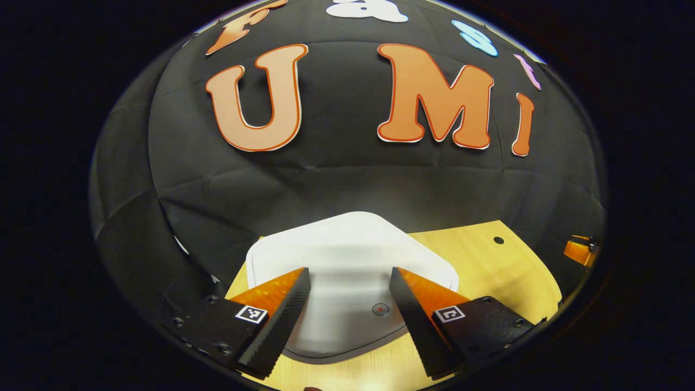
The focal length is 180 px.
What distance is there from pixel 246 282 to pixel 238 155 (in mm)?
451

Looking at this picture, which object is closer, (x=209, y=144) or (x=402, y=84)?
(x=402, y=84)

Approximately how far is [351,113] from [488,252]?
0.732 m

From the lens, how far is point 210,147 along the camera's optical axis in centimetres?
37.7

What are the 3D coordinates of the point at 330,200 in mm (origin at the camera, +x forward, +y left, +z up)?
(528, 47, 2)

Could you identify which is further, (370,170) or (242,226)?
(242,226)

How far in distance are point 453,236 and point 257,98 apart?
2.794 feet

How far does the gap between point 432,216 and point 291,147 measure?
54.4 cm

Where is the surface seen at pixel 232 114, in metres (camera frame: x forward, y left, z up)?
(0.331, 0.296, 0.258)

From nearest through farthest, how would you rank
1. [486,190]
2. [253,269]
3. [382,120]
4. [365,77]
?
[253,269] → [365,77] → [382,120] → [486,190]

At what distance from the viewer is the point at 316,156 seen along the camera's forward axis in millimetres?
426

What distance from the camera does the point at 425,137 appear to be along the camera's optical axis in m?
0.389

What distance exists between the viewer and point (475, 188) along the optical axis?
0.506 meters

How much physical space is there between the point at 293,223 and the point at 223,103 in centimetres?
50.1

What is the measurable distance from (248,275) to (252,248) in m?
0.049

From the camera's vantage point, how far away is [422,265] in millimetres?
190

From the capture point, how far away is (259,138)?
0.379 meters

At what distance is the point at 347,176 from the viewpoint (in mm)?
471

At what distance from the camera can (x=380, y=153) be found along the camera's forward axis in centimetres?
42.4

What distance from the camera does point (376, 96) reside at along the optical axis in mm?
325

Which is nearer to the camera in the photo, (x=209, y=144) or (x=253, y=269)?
(x=253, y=269)

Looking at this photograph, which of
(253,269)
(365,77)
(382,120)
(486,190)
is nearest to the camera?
(253,269)

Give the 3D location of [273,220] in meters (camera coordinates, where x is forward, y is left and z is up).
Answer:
(0.587, 0.259, -0.077)
